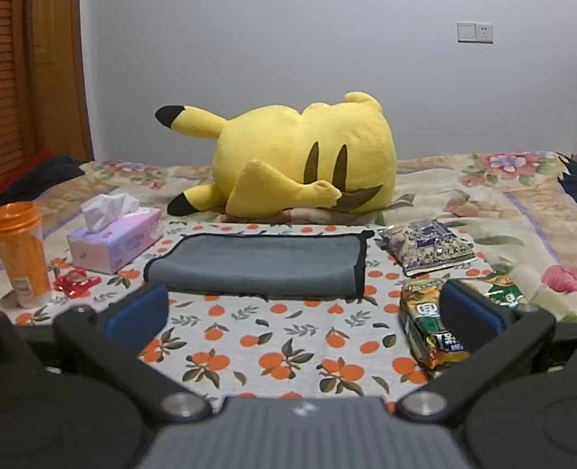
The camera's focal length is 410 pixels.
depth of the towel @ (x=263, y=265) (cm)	58.3
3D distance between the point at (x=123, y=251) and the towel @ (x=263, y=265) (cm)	22.6
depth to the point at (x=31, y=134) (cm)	100.5
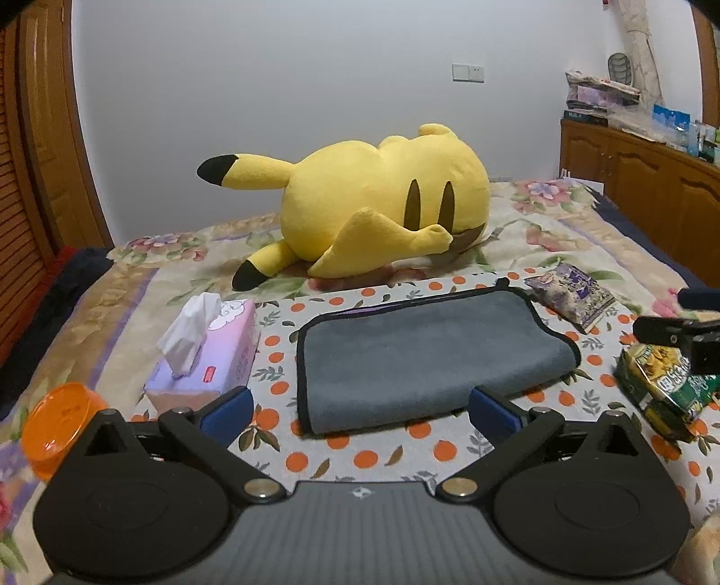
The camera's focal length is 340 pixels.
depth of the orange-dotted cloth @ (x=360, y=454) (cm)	27.5
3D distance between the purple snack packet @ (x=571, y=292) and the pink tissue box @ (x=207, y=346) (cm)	46.4
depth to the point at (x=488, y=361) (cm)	33.4
